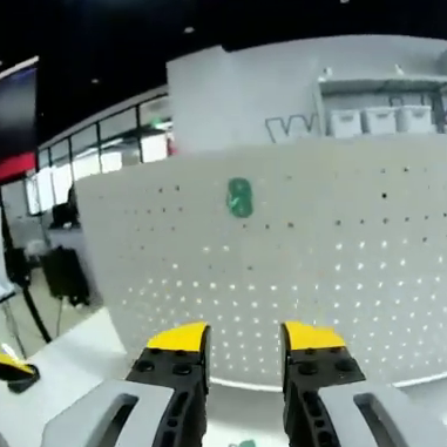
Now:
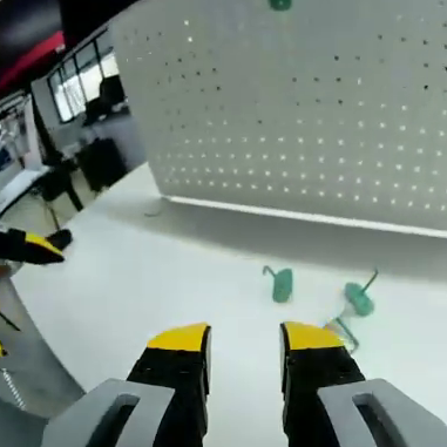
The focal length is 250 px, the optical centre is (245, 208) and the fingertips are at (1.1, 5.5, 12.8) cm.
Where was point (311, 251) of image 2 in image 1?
[271, 422]
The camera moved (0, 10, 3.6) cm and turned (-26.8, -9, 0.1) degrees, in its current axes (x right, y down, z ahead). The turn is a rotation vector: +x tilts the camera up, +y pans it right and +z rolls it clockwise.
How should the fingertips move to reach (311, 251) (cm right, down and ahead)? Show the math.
Same point in image 1: (271, 422)
Lens distortion: too large to triangulate
Depth by eye ~ 31.7 cm
Right of the camera ~ 8.7 cm
Down from the camera ~ 5.7 cm
Offset = (right, down, depth) - fingertips = (8.7, 5.7, 31.7) - (1.1, 5.5, 12.8) = (7.6, 0.2, 18.9) cm
Between the fingers? no
